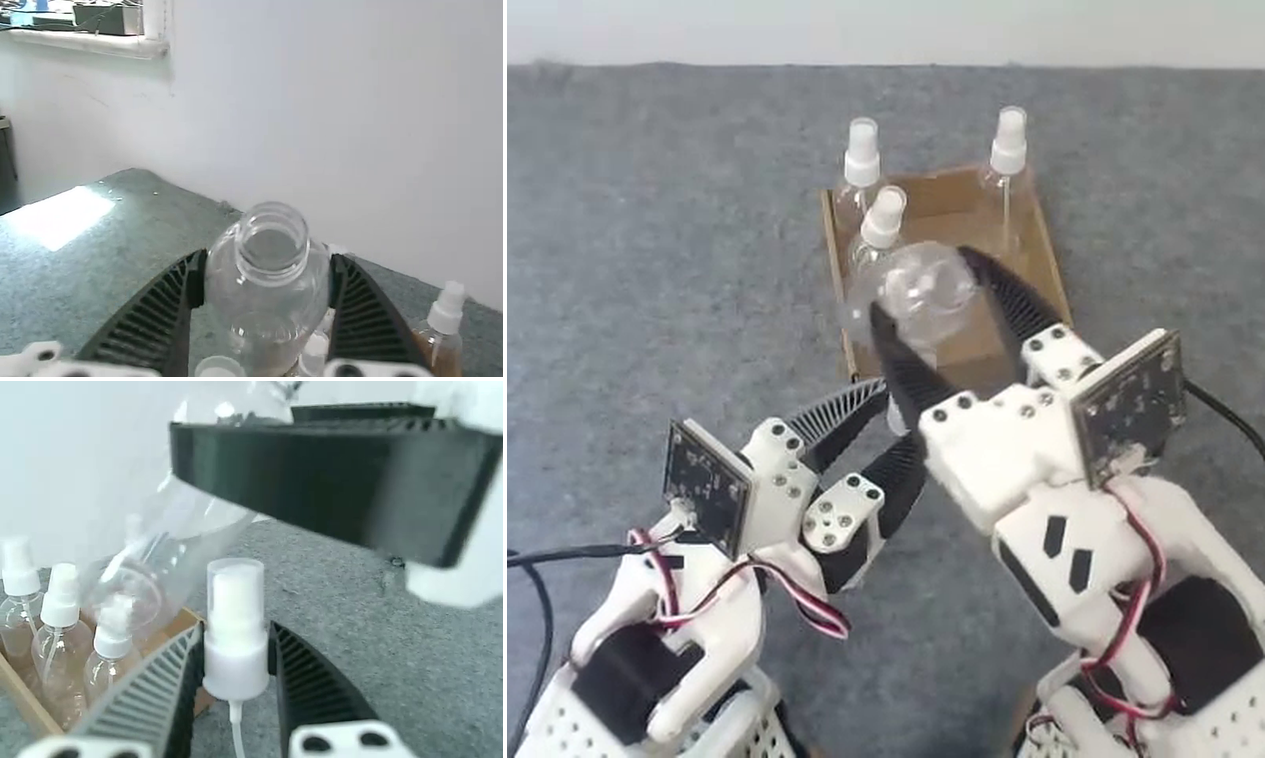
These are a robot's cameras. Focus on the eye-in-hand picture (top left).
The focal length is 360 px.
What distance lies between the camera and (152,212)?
669 mm

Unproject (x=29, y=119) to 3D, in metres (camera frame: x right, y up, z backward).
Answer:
(-0.644, 0.198, -1.064)

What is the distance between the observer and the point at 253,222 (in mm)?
118

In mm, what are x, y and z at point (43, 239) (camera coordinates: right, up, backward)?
(-325, -79, -572)

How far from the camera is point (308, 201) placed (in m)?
0.63

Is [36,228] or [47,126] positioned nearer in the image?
[36,228]

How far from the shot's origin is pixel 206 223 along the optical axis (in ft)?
2.12

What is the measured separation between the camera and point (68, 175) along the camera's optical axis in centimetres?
105.2

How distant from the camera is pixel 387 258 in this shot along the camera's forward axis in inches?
23.09

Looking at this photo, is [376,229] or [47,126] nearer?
[376,229]

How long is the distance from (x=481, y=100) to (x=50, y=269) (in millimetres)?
605

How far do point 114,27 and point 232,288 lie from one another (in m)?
0.80

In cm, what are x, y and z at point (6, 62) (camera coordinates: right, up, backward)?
(-68.4, 35.5, -102.1)

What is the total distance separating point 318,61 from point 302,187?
21.0cm

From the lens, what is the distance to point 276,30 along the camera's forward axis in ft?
1.79

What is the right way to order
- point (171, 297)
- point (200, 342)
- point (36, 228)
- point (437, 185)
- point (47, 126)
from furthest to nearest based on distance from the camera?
point (47, 126) → point (36, 228) → point (437, 185) → point (200, 342) → point (171, 297)

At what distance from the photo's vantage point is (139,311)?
94 mm

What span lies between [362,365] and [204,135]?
65.3cm

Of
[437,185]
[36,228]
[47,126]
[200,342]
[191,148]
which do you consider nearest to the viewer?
[200,342]

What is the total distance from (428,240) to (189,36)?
20.58 inches

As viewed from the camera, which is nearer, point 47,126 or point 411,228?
point 411,228

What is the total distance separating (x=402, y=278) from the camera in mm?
559

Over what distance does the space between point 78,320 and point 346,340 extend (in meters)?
0.43
